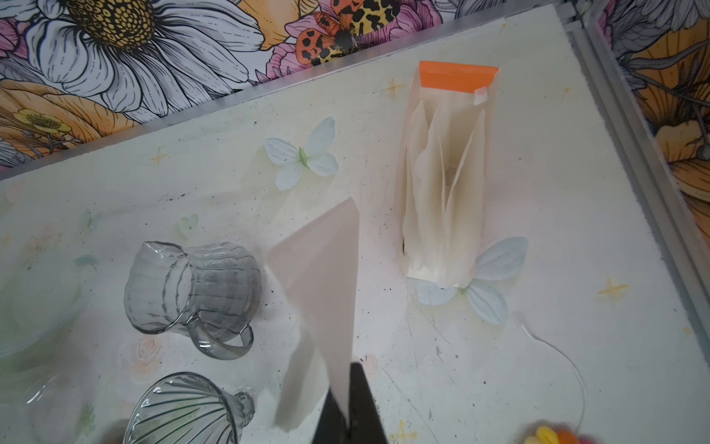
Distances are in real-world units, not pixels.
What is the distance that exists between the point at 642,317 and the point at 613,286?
0.030 metres

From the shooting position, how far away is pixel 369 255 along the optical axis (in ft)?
0.935

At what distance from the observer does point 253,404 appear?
277mm

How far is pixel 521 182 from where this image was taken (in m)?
0.265

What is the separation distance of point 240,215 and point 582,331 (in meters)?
0.392

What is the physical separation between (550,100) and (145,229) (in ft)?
1.818

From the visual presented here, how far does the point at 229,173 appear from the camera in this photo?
36.0cm

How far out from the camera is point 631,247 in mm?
230

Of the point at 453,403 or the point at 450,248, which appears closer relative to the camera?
the point at 450,248

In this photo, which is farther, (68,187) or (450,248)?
(68,187)

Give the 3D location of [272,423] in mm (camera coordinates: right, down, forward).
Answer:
(-81, 189, 268)

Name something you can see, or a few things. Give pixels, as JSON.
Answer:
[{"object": "orange-topped filter box", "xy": [446, 184]}, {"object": "grey ribbed glass dripper", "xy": [180, 411]}, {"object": "white paper coffee filter", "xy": [323, 276]}]

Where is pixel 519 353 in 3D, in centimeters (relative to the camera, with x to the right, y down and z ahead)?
(16.0, 10.3, 23.1)

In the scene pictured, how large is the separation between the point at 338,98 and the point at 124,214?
0.371 metres

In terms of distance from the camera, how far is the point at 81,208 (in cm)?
41.7

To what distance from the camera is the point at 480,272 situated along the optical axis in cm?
25.4

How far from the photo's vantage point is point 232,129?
0.377m

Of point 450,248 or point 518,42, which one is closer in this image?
point 450,248
